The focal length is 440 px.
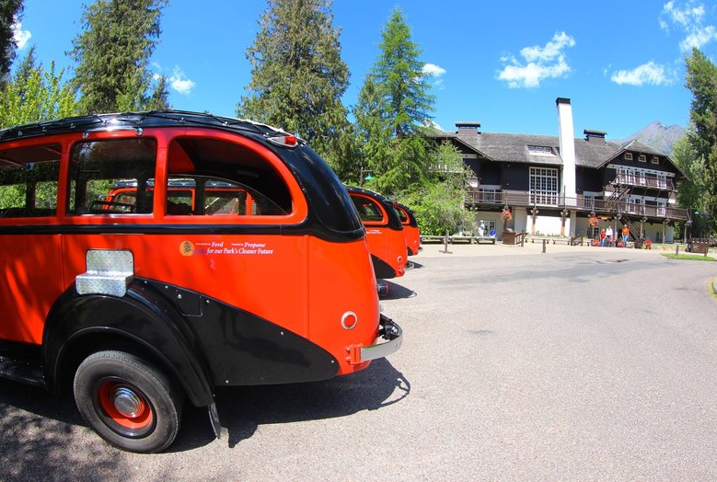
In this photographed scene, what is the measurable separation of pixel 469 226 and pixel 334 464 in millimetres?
28741

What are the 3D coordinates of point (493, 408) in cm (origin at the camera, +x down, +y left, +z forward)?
(149, -120, 388)

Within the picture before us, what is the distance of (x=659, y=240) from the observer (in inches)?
1949

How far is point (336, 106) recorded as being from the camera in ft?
113

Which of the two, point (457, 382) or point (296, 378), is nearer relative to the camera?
point (296, 378)

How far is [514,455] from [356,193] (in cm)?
677

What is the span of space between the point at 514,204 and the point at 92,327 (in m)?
46.3

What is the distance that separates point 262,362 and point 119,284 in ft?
3.58

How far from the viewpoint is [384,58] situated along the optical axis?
112 ft

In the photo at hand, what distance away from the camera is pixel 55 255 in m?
3.24

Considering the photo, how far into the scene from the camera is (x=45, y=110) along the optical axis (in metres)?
17.4

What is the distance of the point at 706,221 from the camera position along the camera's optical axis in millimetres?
48071

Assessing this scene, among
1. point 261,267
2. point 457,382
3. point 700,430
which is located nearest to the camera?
point 261,267

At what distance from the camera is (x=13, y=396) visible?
3.75 metres

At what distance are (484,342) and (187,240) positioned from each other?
173 inches

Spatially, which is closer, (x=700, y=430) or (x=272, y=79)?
(x=700, y=430)

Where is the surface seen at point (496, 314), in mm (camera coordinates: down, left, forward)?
(1298, -2449, 7759)

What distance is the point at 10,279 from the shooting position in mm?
3440

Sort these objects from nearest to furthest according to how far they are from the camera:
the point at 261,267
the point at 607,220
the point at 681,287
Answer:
the point at 261,267
the point at 681,287
the point at 607,220

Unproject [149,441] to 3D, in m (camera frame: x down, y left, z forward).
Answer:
(1.38, 1.44, 3.00)

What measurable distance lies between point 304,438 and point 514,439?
1.60 metres

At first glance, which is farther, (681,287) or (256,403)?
(681,287)

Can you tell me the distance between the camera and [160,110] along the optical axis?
3.35 meters
